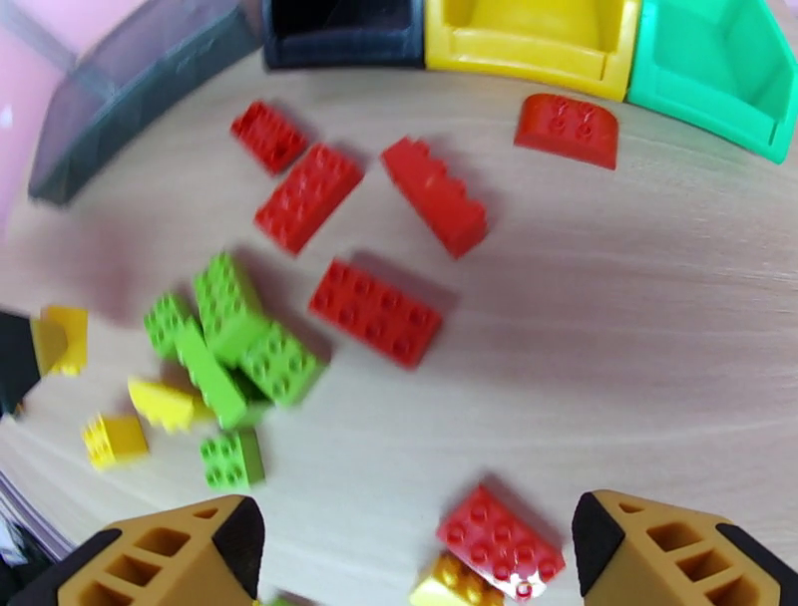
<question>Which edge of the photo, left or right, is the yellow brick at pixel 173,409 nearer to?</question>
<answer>Left.</answer>
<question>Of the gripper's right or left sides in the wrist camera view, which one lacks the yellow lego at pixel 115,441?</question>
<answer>Right.</answer>
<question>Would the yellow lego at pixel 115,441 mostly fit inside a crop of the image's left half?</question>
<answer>Yes.</answer>
